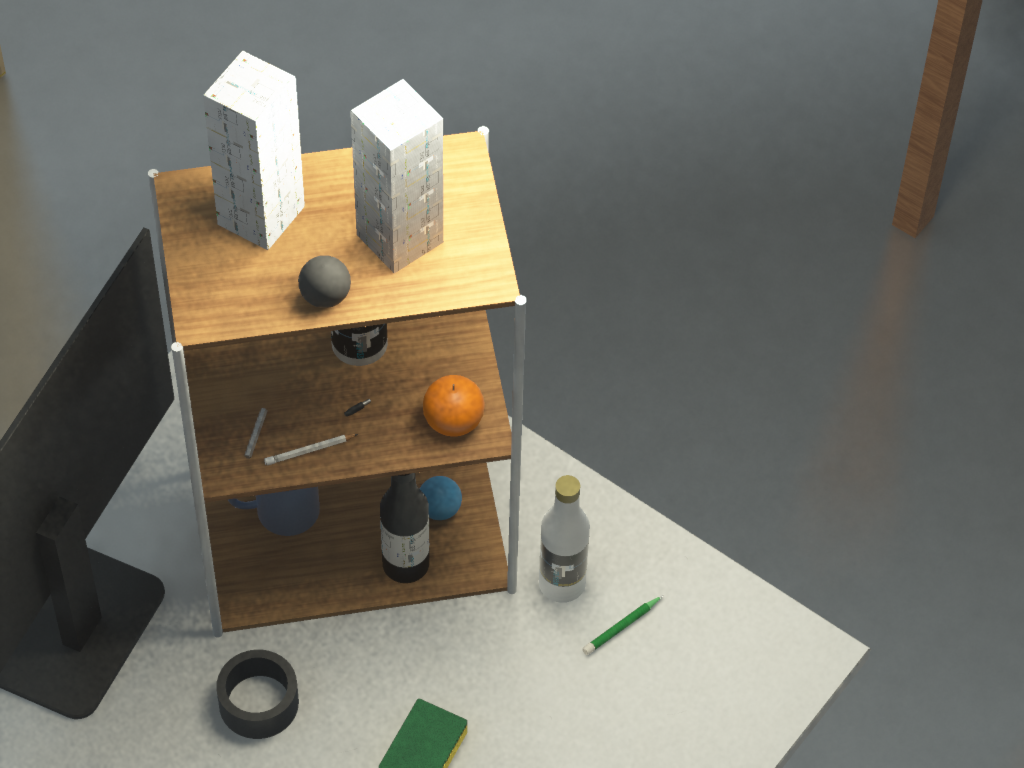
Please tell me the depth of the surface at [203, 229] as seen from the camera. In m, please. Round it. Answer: It's 3.2 metres away.
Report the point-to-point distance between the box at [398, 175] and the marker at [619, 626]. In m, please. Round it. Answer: 0.8 metres or so.
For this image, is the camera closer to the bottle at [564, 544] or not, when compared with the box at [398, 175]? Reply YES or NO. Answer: NO
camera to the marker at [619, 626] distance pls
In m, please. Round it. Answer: I'd say 3.6 metres.
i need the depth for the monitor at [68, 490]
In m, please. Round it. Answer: I'd estimate 3.4 metres.
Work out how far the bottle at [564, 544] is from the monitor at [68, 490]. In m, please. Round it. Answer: The distance is about 0.6 metres.
